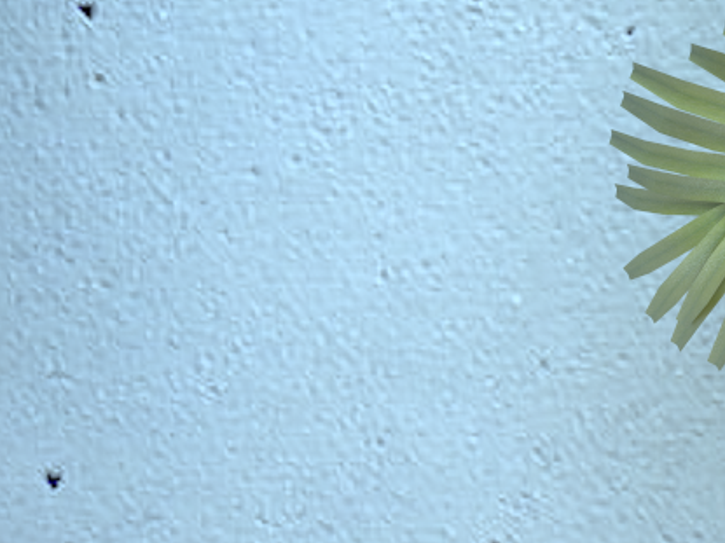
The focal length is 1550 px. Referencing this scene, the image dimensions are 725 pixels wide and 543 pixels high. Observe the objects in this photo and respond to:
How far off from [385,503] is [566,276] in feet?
0.60

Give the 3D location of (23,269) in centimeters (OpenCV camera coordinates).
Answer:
(-21, 0, 100)

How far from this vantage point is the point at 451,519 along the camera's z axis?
0.98 metres

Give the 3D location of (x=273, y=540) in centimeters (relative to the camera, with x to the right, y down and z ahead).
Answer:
(-6, 17, 99)

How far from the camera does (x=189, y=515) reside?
994 mm

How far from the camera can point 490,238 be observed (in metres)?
0.98

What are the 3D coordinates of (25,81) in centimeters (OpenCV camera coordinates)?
(-21, -12, 100)

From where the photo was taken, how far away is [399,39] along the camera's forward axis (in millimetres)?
981

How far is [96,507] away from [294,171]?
25cm

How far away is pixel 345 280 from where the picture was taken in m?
0.98

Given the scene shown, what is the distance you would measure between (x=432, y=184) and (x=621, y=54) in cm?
14

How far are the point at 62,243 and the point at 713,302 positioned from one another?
1.60 ft

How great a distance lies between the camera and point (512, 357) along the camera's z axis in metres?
0.97

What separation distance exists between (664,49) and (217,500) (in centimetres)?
40

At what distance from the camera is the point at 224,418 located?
0.99 m

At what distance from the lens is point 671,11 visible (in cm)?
96

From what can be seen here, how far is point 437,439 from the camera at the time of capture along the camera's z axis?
98 centimetres

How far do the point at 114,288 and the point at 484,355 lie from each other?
238 millimetres
